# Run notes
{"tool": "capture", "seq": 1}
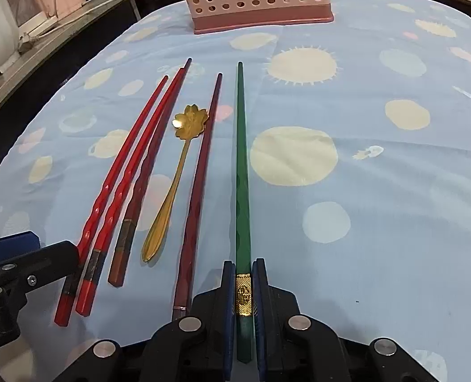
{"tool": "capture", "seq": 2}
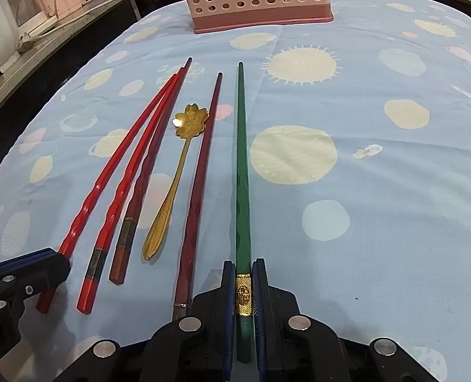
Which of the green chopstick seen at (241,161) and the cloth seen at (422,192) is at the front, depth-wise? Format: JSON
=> {"value": "cloth"}
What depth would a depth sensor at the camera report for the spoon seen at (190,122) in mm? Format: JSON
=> {"value_mm": 197}
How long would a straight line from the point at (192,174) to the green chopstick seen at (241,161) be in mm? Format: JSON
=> {"value_mm": 32}
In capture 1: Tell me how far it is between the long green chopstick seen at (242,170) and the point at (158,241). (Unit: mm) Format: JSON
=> {"value_mm": 63}
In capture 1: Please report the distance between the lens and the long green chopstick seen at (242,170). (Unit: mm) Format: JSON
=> {"value_mm": 163}
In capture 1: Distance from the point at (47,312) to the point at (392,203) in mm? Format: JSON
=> {"value_mm": 217}
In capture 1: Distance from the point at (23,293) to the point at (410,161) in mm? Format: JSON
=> {"value_mm": 222}
